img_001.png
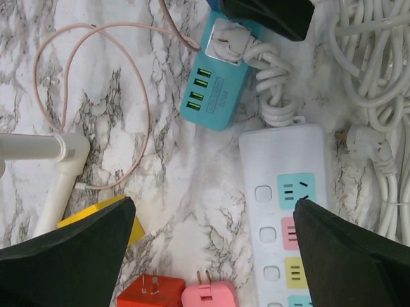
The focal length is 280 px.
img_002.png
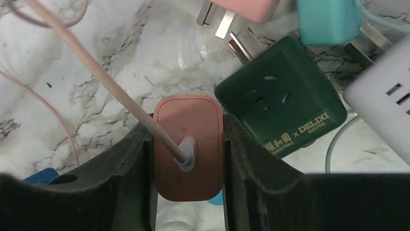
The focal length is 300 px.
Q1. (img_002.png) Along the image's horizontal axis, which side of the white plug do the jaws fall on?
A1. Left

